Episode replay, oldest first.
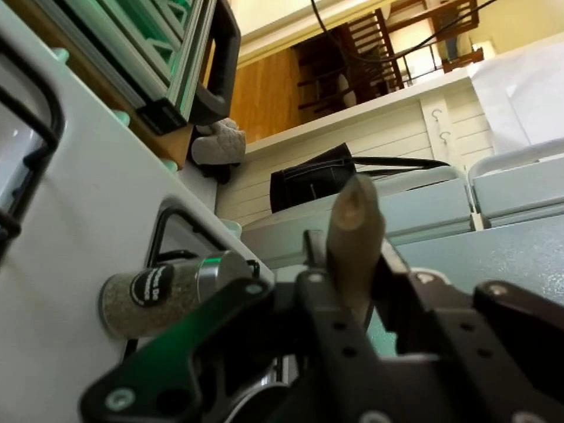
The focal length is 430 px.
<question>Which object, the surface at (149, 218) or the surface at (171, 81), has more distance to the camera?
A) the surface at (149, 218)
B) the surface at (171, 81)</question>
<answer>B) the surface at (171, 81)</answer>
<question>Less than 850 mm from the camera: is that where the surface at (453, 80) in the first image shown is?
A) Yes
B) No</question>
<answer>B) No</answer>
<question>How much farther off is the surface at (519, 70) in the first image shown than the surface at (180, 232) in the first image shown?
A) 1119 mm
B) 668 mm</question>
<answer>A) 1119 mm</answer>
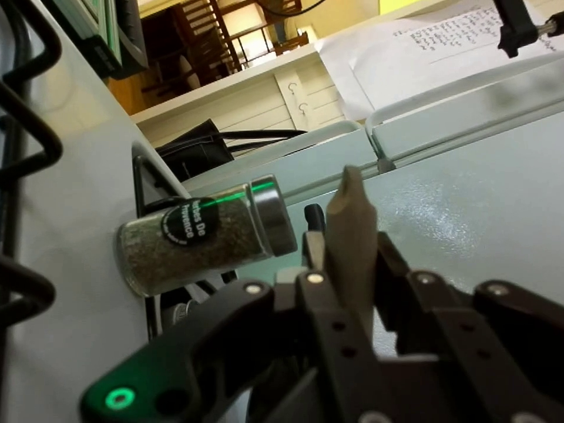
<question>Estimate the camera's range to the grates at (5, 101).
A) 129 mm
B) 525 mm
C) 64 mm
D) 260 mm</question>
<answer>A) 129 mm</answer>
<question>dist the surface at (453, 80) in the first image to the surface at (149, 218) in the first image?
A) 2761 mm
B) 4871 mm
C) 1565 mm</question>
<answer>C) 1565 mm</answer>
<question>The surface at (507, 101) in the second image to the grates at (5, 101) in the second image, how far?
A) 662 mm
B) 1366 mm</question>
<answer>A) 662 mm</answer>
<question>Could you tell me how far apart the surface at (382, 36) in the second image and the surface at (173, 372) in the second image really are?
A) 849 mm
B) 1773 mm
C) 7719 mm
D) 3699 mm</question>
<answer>B) 1773 mm</answer>
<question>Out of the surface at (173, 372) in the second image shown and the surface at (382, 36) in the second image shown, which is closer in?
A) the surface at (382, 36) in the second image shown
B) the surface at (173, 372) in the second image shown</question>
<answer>B) the surface at (173, 372) in the second image shown</answer>
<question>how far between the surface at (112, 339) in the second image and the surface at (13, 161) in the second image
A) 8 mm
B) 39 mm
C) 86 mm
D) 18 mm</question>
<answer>C) 86 mm</answer>
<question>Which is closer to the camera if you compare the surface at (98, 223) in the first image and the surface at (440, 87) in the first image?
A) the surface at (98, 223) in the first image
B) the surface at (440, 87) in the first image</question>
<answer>A) the surface at (98, 223) in the first image</answer>
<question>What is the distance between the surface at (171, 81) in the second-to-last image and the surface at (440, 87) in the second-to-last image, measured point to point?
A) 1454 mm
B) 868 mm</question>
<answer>A) 1454 mm</answer>
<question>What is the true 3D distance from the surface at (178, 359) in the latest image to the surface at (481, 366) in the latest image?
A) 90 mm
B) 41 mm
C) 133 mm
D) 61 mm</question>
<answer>D) 61 mm</answer>
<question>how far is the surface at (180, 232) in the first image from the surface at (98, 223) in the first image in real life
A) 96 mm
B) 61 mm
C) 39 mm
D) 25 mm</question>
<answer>A) 96 mm</answer>
